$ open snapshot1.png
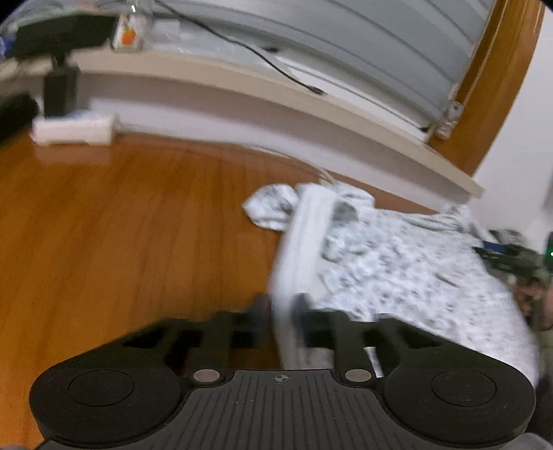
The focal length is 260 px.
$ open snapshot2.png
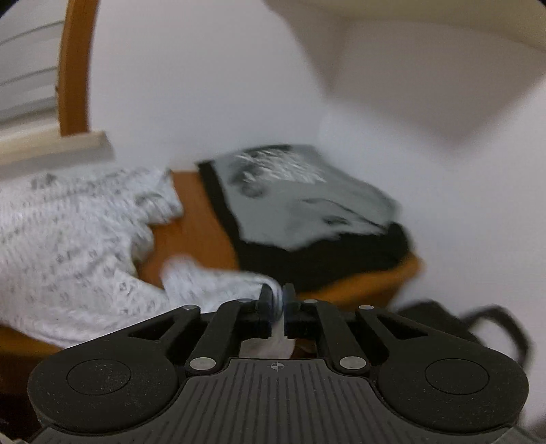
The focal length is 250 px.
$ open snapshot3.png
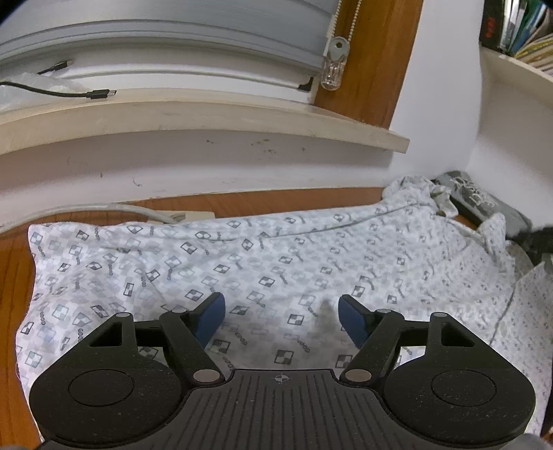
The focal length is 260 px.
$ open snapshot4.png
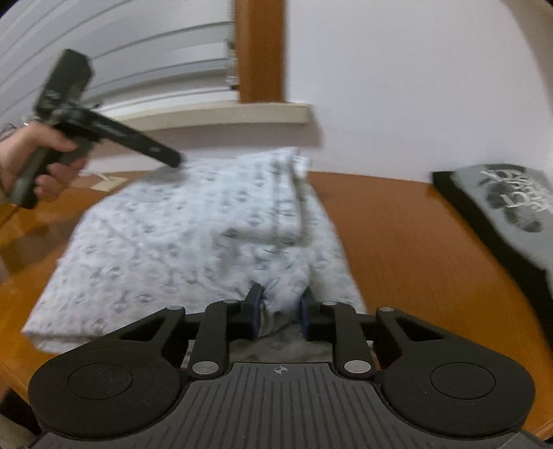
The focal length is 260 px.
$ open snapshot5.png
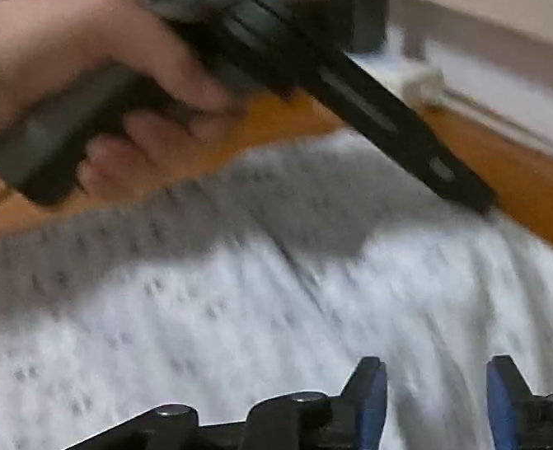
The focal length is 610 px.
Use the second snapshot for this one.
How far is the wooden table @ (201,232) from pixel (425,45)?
approx. 547 millimeters
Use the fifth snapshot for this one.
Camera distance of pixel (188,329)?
approx. 262 millimeters
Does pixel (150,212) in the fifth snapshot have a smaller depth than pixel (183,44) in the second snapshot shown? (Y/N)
Y
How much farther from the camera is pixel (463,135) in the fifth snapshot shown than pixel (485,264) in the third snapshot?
138 millimeters
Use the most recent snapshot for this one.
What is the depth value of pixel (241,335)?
approx. 257 millimeters
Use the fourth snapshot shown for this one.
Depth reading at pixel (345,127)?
approx. 375 millimeters
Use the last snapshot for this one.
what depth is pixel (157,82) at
approx. 252 millimeters
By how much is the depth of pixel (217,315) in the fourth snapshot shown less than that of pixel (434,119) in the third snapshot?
377 millimeters
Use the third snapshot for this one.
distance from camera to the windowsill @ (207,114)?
approx. 200 millimeters
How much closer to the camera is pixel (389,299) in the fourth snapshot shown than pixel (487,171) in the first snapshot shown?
289 millimeters
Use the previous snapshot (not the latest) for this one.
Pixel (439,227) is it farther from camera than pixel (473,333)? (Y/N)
Y
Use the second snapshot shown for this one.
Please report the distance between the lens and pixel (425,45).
approx. 337 millimeters
